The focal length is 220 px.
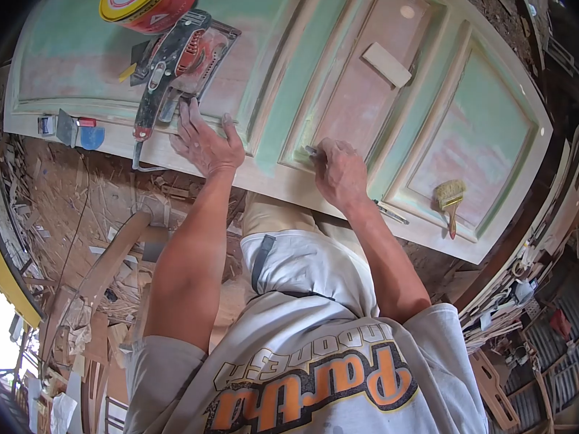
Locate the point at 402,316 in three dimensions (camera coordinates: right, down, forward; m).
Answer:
(0.195, 0.171, 0.324)

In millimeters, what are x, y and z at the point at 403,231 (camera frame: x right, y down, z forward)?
(333, 40, 595)

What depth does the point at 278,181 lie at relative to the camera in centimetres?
51.0

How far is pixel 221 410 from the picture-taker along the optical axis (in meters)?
0.139

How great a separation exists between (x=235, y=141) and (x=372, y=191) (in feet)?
1.147

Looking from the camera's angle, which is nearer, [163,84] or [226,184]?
[163,84]

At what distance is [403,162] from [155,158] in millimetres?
598

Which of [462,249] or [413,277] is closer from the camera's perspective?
[413,277]

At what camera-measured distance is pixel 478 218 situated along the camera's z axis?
1.919ft

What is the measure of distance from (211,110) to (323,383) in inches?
19.73

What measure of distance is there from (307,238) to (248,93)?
36.0 centimetres

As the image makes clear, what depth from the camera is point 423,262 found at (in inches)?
67.14

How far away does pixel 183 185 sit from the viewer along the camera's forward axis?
1.367 meters

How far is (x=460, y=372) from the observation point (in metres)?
0.171

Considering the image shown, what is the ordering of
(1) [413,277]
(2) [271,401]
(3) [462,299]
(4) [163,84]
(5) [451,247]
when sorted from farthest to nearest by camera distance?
(3) [462,299], (5) [451,247], (1) [413,277], (4) [163,84], (2) [271,401]

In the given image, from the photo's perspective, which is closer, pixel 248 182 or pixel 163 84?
pixel 163 84

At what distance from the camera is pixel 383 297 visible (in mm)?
363

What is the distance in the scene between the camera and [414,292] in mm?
319

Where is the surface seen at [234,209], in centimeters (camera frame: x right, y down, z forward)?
(-36.2, -5.1, 145.1)

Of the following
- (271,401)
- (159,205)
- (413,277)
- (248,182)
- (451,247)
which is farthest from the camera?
(159,205)

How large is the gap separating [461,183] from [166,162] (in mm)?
789

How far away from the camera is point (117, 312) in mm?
2169

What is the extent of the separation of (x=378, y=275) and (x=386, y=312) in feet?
0.241
